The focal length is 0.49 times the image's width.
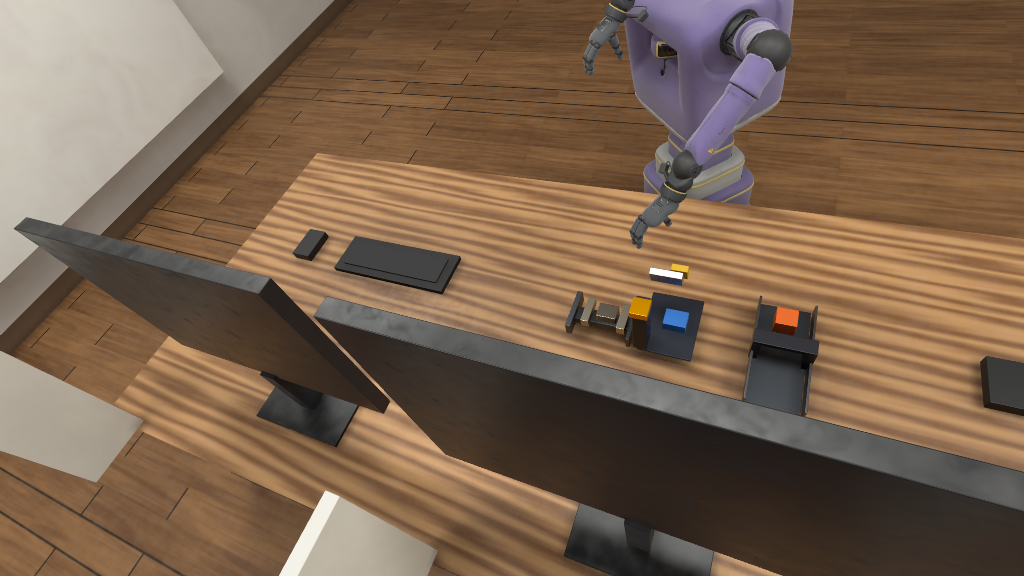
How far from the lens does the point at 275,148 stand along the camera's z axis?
3.75m

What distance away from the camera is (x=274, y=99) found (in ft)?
13.68

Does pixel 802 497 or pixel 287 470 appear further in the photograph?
pixel 287 470

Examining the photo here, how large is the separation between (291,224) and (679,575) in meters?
1.76

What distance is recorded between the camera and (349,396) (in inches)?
48.36

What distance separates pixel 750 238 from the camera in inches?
61.49

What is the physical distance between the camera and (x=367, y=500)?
52.77 inches

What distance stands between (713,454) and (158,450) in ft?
8.99

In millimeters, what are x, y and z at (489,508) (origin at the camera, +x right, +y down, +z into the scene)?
(-55, 536, 1266)

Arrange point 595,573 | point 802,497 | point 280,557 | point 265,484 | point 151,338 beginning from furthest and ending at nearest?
point 151,338
point 280,557
point 265,484
point 595,573
point 802,497

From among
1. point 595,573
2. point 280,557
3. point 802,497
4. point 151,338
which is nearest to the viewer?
point 802,497

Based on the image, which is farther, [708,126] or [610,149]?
[610,149]

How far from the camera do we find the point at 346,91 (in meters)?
4.01

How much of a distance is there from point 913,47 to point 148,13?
179.81 inches

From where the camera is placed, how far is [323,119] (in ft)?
12.62

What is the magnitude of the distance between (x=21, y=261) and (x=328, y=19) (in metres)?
3.13

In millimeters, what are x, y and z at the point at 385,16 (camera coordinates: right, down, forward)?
(-1121, -2406, 4616)

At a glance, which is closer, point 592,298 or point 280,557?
point 592,298

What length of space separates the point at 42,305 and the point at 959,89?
533.7cm

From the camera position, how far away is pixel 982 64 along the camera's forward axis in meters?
2.80

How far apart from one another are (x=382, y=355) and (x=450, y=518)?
72.1 cm

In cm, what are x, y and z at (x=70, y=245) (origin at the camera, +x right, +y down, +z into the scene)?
(-88.5, -8.5, 104.4)

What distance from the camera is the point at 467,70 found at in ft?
12.55
